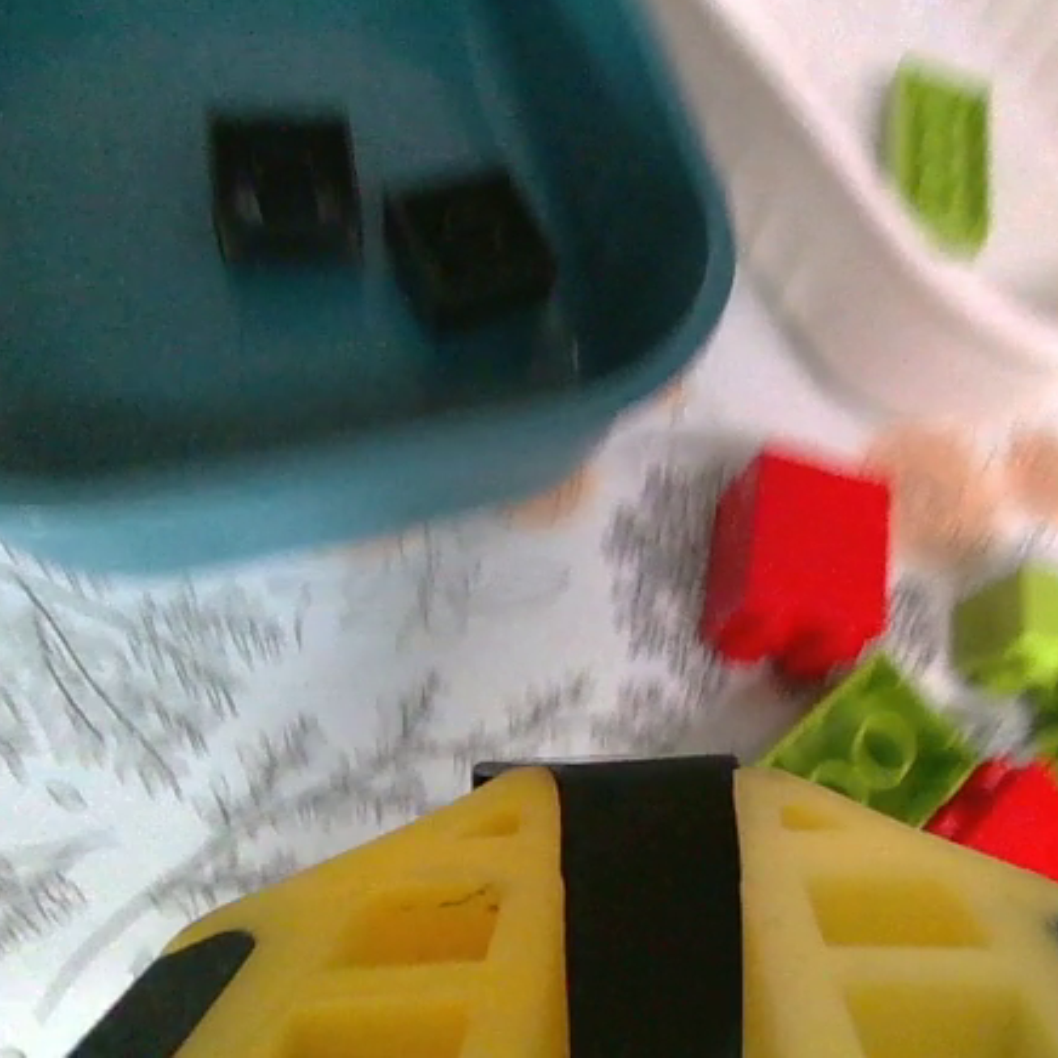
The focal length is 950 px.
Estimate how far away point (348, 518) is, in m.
0.180
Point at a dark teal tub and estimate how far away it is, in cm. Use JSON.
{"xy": [76, 384], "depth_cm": 20.5}
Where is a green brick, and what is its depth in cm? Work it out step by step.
Position in the image: (874, 743)
Endpoints: (818, 704), (928, 818)
Size in pixels = √((928 - 818)² + (818 - 704)²) = 158 px
Real size ≈ 3.1 cm
Distance from the camera = focal length × real size / size in pixels = 950 × 3.1 / 158 = 18.6 cm
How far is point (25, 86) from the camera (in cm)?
23.3
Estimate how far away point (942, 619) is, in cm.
23.8
